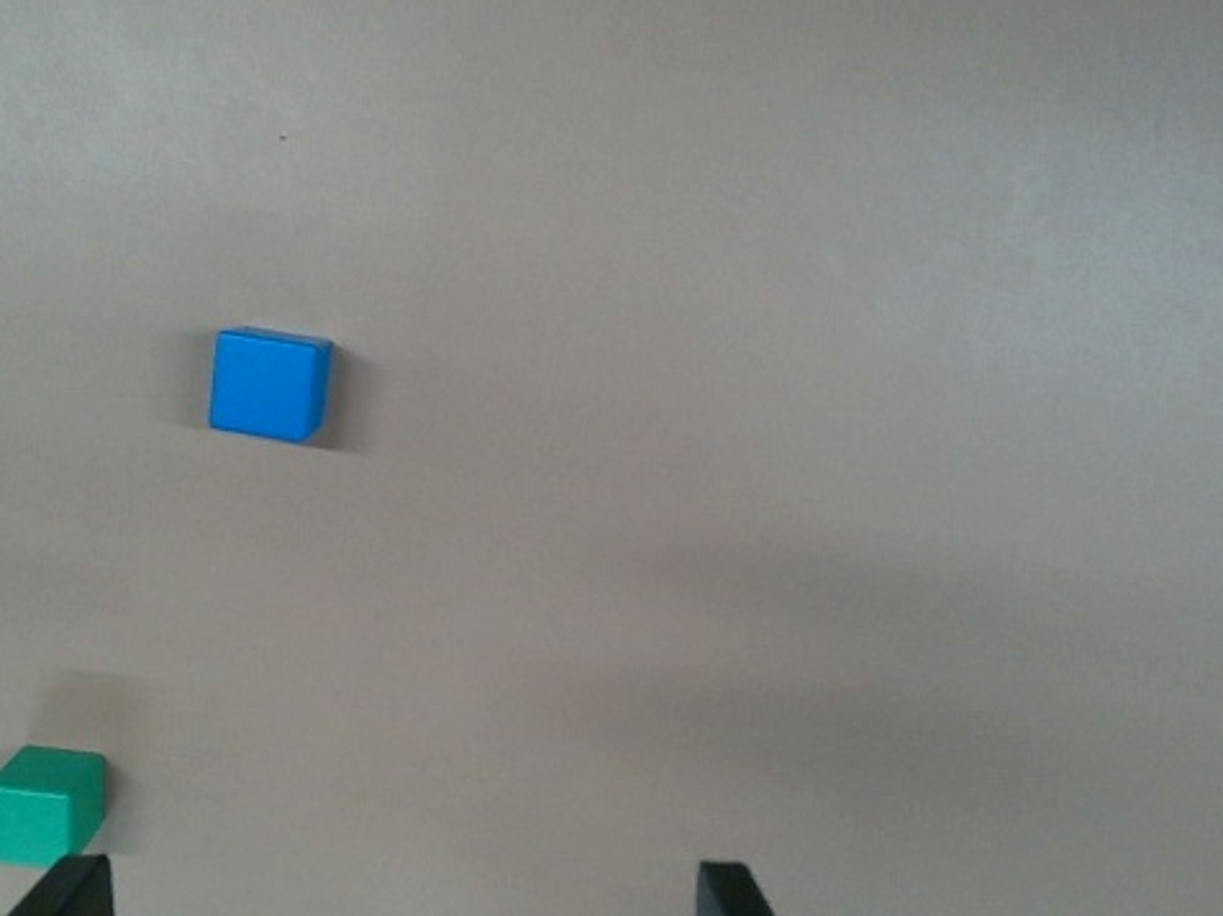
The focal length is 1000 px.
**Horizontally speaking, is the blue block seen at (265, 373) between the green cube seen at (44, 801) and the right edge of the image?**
yes

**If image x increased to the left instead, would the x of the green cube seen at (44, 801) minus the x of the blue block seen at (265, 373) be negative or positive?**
positive

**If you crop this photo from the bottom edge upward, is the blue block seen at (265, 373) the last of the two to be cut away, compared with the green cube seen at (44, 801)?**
yes

